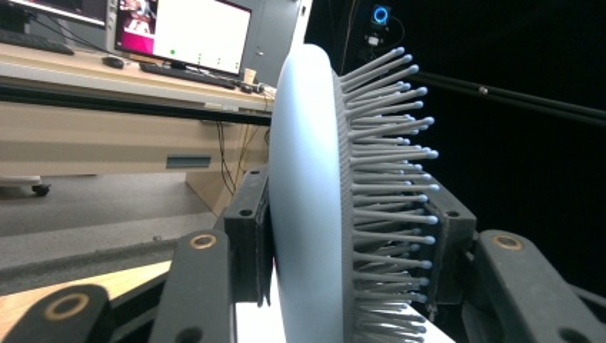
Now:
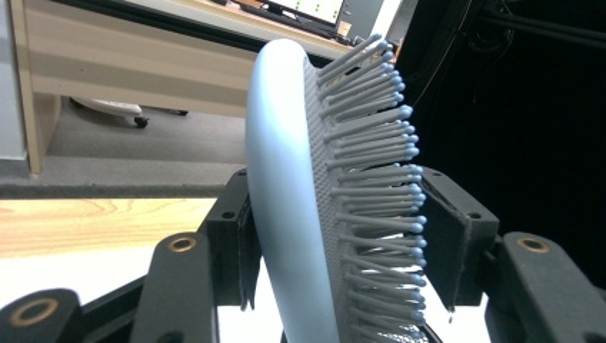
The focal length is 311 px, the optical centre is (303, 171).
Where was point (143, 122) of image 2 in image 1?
[43, 189]
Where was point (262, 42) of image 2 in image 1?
[159, 105]
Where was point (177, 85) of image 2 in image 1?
[78, 150]
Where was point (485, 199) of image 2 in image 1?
hidden
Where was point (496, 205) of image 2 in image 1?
hidden
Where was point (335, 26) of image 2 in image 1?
[238, 75]
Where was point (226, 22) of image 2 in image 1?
[123, 86]
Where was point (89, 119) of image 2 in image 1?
out of view
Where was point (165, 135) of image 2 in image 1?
[71, 199]
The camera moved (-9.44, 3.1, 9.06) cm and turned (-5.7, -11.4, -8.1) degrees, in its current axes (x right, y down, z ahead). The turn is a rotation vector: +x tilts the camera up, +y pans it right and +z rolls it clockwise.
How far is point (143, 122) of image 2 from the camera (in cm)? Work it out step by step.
In image 1: (43, 189)
Lens distortion: small
Without the rotation = (43, 189) rotated by (5.7, 11.4, 8.1) degrees = (135, 129)
Parallax in x = 135 − 143 = -8 px, too small to triangulate
Depth ≈ 166.0 cm
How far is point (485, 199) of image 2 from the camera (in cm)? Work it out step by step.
In image 1: hidden, so can't triangulate
Depth ≈ 125.5 cm
